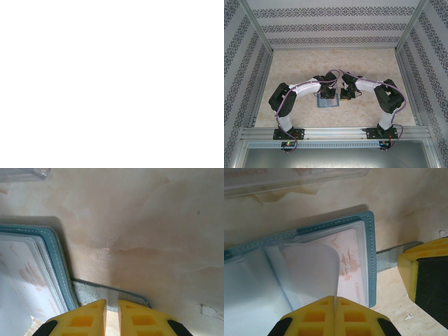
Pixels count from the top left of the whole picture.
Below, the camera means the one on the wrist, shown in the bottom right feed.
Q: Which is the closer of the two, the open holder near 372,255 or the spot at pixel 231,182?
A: the spot at pixel 231,182
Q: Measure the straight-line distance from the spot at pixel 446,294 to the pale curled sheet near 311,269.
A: 92 millimetres
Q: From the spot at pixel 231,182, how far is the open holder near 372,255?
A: 114 millimetres
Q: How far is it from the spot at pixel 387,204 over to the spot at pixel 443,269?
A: 61 millimetres
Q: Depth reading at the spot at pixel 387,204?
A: 111 millimetres
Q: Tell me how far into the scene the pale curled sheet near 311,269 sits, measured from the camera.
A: 111 millimetres
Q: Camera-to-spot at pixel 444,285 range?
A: 82 millimetres
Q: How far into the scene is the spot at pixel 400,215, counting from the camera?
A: 119 millimetres
